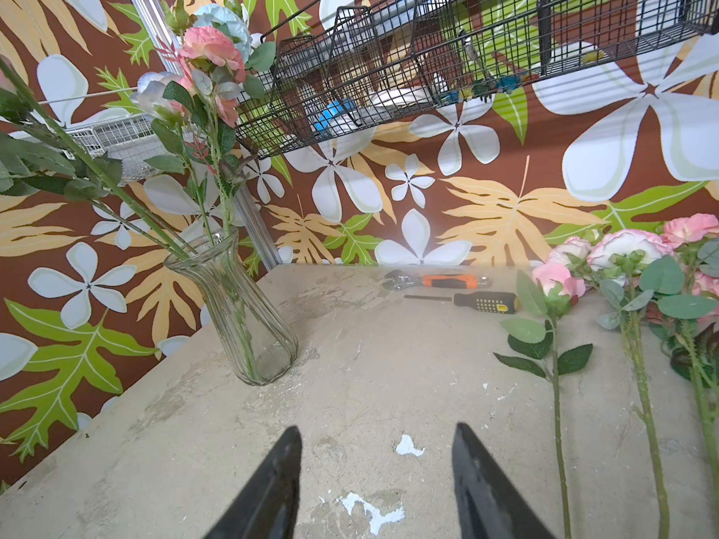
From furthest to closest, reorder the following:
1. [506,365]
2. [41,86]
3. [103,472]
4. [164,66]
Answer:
[164,66] > [41,86] > [103,472] > [506,365]

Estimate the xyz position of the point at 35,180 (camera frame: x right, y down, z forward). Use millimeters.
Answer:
(-364, -93, 359)

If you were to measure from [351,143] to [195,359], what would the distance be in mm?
499

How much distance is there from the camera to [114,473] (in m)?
0.438

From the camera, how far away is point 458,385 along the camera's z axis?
36.1 centimetres

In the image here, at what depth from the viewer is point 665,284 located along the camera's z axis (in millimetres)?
304

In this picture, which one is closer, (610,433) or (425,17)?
(610,433)

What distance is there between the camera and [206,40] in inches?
14.26

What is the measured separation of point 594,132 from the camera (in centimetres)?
38.8

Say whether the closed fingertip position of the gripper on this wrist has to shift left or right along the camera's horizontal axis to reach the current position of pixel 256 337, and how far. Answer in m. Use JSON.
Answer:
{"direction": "left", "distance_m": 0.156}

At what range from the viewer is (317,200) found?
720mm

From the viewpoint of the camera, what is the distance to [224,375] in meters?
0.535

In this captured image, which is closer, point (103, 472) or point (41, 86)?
point (103, 472)

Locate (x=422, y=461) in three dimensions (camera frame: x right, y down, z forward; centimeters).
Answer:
(6.5, 18.2, 30.5)

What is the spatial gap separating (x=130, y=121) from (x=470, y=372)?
74.7 cm

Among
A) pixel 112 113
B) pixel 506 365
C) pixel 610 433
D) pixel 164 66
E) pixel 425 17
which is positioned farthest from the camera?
pixel 164 66

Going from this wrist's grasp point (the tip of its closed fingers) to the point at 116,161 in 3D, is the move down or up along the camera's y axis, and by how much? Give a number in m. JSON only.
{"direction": "up", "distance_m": 0.173}

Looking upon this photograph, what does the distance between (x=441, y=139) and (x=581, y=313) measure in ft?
1.048

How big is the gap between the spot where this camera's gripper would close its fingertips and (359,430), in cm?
29.2

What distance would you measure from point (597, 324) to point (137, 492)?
613mm

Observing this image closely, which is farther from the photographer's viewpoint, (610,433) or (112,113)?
(112,113)

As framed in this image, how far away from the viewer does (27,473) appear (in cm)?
50.1

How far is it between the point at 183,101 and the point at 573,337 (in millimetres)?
540

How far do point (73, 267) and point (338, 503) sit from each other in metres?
0.617

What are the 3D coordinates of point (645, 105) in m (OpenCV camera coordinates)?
(0.349, -0.187, 0.349)

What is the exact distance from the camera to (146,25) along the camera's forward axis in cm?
65.6

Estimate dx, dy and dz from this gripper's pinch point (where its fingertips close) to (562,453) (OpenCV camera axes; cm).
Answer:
(18.1, 10.7, 17.2)
